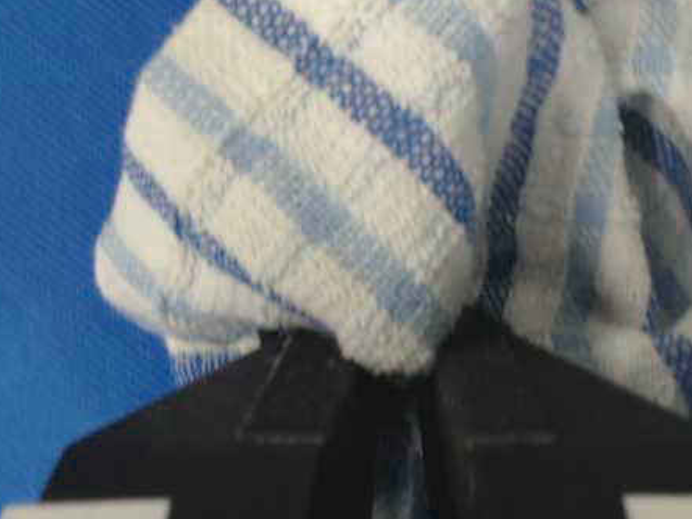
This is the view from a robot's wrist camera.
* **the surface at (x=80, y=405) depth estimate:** 17 cm
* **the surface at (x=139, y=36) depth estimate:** 18 cm
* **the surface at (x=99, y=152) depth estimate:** 18 cm
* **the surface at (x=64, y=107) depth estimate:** 18 cm
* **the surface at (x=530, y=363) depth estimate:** 11 cm
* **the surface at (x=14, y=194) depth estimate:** 18 cm
